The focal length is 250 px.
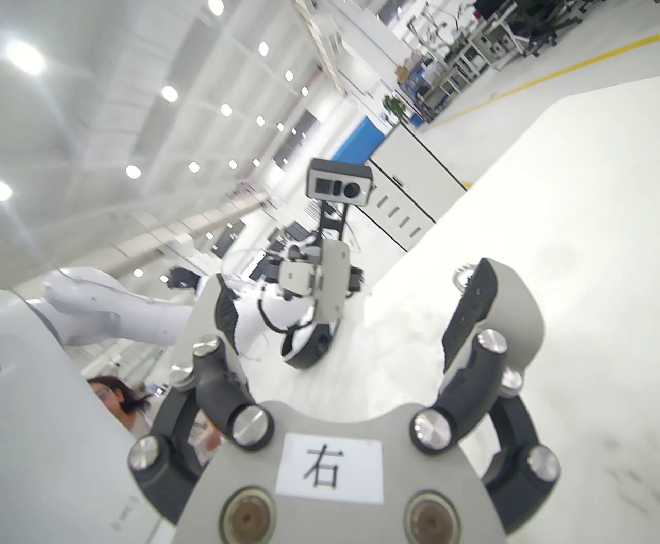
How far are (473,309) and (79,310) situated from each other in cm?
61.1

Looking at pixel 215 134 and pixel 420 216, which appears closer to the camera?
pixel 420 216

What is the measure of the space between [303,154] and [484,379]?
7688mm

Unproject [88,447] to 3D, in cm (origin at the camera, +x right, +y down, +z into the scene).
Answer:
(-32.7, 24.1, 27.6)

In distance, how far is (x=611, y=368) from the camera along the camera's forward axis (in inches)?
7.01

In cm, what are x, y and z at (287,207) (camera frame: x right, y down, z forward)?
(-155.8, -164.8, 746.6)

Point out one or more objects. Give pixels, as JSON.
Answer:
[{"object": "small metal ring", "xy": [463, 276]}]

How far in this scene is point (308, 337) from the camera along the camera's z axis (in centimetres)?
222.4

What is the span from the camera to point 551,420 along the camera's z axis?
193 millimetres

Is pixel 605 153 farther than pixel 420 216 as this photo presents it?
No

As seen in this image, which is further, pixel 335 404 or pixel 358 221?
pixel 358 221

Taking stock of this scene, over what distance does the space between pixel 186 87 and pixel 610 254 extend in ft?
18.959

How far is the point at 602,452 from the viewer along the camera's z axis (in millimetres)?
152

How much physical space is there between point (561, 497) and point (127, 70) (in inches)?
196.35

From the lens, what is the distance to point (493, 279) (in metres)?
0.093

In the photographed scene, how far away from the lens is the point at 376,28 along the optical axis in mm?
5741

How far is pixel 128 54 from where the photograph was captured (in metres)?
2.852

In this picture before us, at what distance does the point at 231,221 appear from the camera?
23.951 ft
